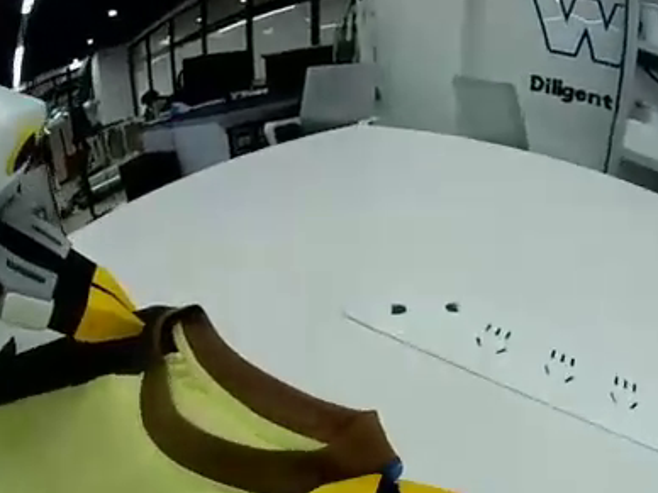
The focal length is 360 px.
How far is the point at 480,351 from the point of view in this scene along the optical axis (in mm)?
176

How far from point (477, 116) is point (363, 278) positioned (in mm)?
1544

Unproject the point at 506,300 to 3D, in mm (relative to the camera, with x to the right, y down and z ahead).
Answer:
(116, 33, 213)

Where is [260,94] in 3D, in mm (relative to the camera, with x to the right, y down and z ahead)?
(-564, -1219, 2620)

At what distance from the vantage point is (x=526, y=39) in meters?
1.730

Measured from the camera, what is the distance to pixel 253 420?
14.2cm

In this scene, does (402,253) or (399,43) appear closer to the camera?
(402,253)

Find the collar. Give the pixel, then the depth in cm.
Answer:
(241,434), 13.6 cm

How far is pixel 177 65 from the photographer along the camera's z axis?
448.6 centimetres

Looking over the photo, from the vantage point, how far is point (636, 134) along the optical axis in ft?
3.640

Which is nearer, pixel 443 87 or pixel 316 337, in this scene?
pixel 316 337

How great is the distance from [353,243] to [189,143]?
2.046 meters

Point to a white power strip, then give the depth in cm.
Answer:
[563, 383], 14.6 cm

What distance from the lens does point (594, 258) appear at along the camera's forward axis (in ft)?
0.846

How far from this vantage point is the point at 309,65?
2.868 m

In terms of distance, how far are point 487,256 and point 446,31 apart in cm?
213.3

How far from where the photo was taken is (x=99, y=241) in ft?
1.268

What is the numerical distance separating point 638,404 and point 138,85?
669.8 centimetres
